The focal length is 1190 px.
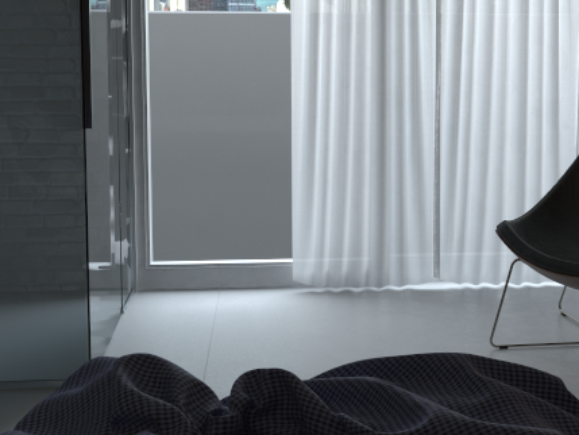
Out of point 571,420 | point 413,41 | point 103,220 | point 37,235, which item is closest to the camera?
point 571,420

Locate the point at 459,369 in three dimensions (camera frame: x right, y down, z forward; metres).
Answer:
(0.29, 0.26, 2.05)

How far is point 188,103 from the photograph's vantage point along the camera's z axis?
5081 millimetres

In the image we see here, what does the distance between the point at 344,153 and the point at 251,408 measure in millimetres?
3026

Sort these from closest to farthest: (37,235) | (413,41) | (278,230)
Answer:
1. (37,235)
2. (413,41)
3. (278,230)

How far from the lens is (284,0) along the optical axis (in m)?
5.00

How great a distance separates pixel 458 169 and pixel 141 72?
4.55ft

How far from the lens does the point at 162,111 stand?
5086mm

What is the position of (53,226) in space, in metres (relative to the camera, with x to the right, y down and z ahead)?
(-0.74, 0.02, 3.90)

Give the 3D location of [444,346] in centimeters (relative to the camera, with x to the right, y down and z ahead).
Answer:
(56, 46, 431)

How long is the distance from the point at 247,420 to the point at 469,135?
10.4ft

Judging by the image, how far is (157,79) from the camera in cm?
506

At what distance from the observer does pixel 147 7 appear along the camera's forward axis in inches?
197

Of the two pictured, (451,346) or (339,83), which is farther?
(339,83)

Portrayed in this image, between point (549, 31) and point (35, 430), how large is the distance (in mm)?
3400

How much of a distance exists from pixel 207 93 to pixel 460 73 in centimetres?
107

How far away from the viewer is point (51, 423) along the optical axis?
2.10 metres

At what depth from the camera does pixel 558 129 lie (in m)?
4.96

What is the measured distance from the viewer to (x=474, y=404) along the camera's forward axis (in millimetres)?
1971

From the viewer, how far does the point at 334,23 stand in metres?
4.94

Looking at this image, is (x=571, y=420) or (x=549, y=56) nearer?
(x=571, y=420)

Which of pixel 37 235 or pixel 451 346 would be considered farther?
pixel 451 346

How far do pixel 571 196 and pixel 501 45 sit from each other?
80cm
